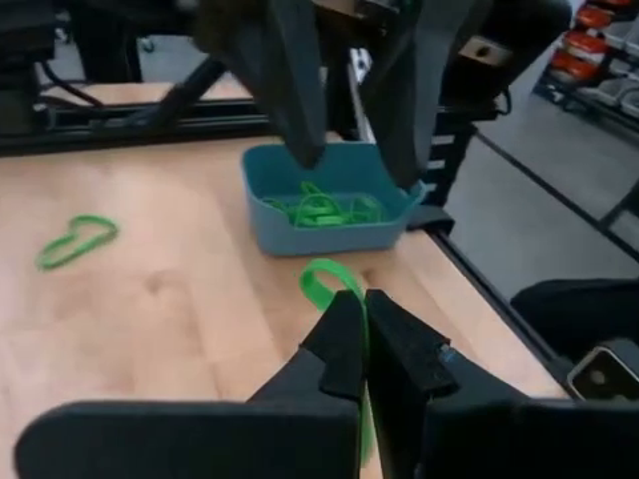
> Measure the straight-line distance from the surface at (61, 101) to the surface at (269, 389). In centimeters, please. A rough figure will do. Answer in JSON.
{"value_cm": 52}
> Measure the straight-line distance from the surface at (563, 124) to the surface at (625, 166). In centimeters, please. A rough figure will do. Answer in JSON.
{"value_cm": 55}
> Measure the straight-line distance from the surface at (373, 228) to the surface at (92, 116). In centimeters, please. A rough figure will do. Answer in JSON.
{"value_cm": 34}
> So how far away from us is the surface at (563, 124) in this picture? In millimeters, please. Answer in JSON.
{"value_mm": 2934}
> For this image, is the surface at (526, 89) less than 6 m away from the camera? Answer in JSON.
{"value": true}
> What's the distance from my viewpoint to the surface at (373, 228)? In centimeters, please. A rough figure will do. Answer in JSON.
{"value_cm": 37}
